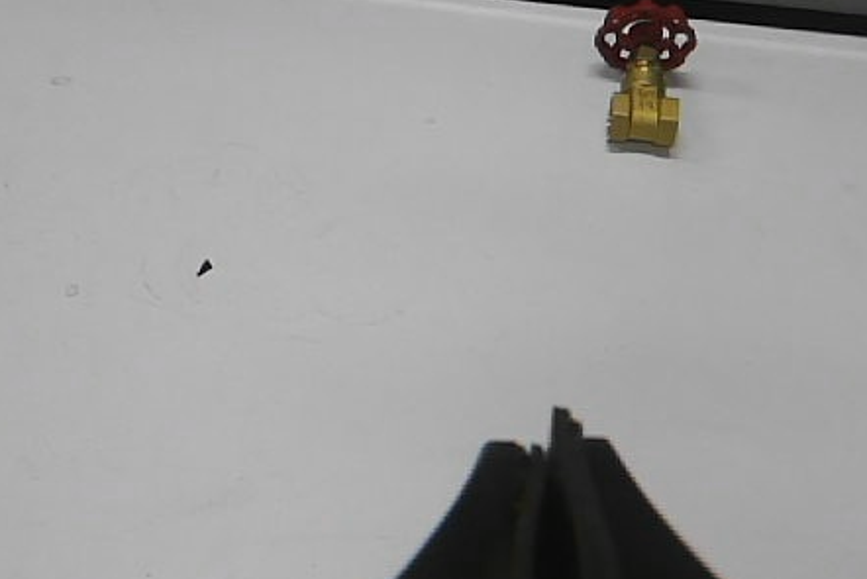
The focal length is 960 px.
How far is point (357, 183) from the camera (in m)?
0.450
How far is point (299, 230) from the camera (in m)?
0.428
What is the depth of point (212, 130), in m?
0.463
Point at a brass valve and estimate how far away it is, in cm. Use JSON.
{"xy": [644, 40], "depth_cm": 49.8}
